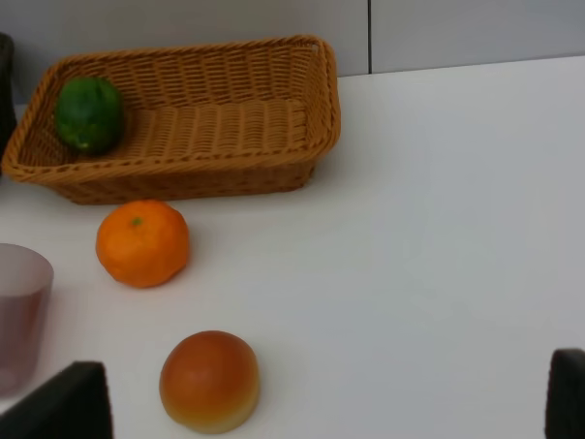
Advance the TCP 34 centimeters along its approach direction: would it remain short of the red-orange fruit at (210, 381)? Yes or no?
No.
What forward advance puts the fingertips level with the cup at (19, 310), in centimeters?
27.6 centimeters.
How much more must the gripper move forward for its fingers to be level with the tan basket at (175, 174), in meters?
0.387 meters.
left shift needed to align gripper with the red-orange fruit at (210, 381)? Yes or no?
Yes.
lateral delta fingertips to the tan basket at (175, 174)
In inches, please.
Left: 4.7 inches.
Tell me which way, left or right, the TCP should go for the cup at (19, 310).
Left.
